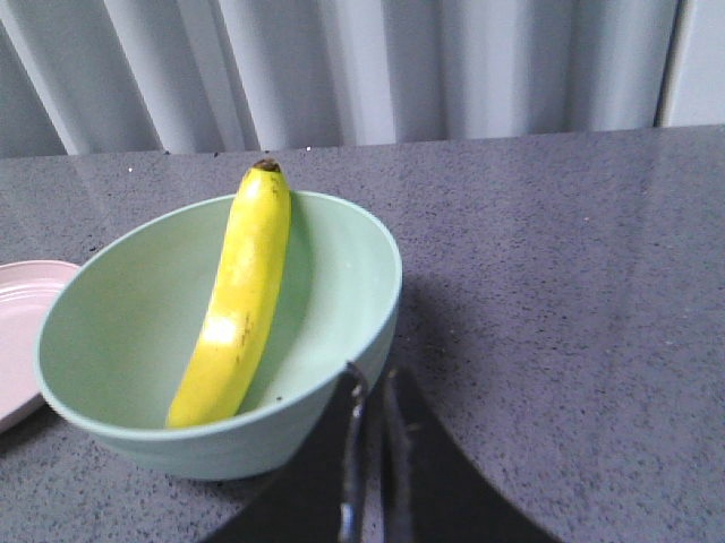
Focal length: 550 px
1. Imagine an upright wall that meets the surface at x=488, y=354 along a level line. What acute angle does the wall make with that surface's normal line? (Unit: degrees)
0
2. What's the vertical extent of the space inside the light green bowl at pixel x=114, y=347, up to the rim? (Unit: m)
0.085
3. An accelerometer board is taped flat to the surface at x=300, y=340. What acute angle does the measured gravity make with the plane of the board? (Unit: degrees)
74
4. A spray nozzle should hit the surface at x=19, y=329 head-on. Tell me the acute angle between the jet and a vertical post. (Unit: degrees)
3
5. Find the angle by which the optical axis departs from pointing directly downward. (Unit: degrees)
52
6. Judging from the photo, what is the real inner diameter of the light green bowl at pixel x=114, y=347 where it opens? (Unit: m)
0.185
